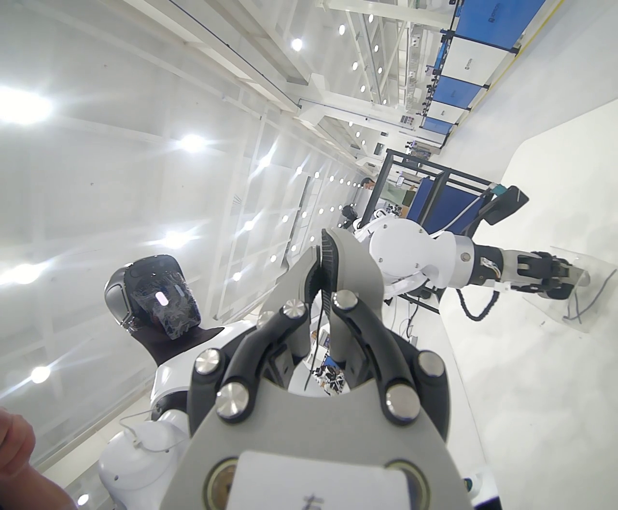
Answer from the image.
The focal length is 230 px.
Input: Does the spot at pixel (x=214, y=255) sit beyond the 10 meters mark from the camera?
Output: no
Input: In this picture, how far from the camera is the spot at pixel (x=535, y=340)? Tell me briefly.
Output: 0.35 meters from the camera.
Input: whats closer to the camera the spot at pixel (x=99, y=55) or the spot at pixel (x=490, y=424)
Tell me briefly.
Output: Should be the spot at pixel (x=490, y=424).
Input: How far is the spot at pixel (x=177, y=104) from me, looking through this camera? Tell me briefly.
Output: Maybe 3.07 meters.
Input: Need the closer of the spot at pixel (x=300, y=96) and the spot at pixel (x=475, y=261) to the camera. Tell me briefly.
Output: The spot at pixel (x=475, y=261).
